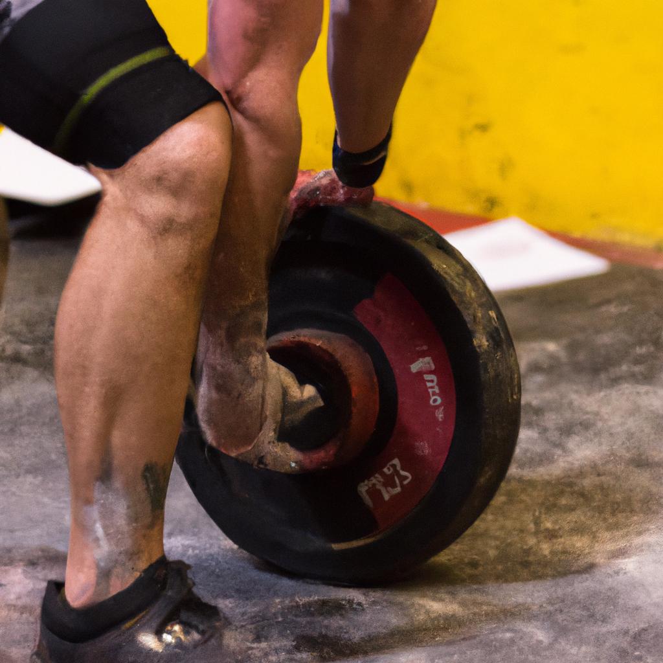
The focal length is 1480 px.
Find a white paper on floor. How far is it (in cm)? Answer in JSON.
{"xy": [522, 255], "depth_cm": 236.7}
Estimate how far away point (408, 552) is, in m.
1.29
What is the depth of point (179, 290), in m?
1.05
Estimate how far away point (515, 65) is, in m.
2.44
